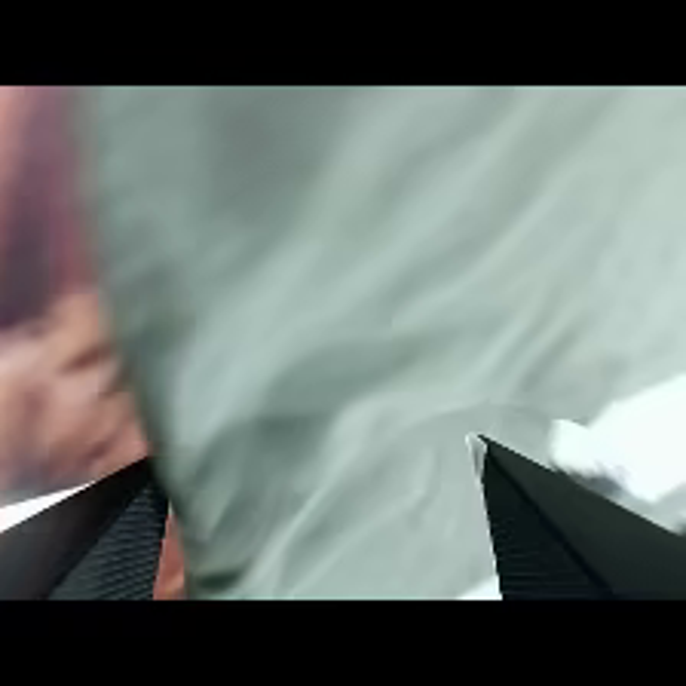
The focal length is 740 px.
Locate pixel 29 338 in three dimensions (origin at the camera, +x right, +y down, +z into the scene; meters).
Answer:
(-0.067, -0.004, 0.170)

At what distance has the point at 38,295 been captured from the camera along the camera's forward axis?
0.166m

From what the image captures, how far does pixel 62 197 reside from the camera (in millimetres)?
160

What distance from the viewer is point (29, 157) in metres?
0.152

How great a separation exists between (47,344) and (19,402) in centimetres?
1.6

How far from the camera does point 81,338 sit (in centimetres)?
17.9

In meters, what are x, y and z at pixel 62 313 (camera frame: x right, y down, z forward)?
(-0.060, -0.010, 0.173)

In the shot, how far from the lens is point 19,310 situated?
16.5cm

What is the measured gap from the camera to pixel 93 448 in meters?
0.196

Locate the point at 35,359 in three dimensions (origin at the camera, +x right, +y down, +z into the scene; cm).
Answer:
(-6.7, 0.1, 17.3)

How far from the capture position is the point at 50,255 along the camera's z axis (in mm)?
164

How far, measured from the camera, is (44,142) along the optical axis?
15.2 centimetres

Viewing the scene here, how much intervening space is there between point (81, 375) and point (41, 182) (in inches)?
1.97

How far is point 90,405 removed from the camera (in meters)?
0.189
